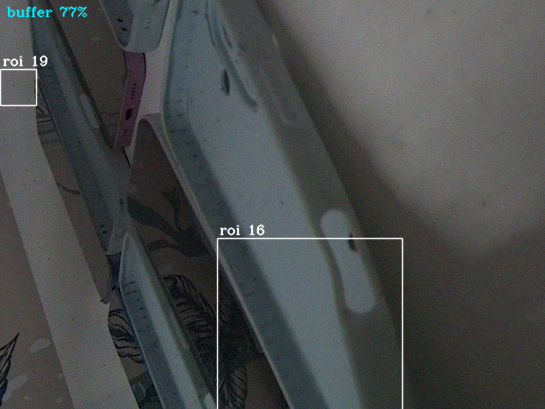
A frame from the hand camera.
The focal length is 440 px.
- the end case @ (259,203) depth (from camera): 5.5 inches
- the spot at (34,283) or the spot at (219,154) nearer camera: The spot at (219,154)
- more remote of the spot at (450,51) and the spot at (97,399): The spot at (97,399)
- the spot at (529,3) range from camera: 2.3 inches
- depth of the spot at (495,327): 3.1 inches
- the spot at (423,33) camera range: 3.1 inches
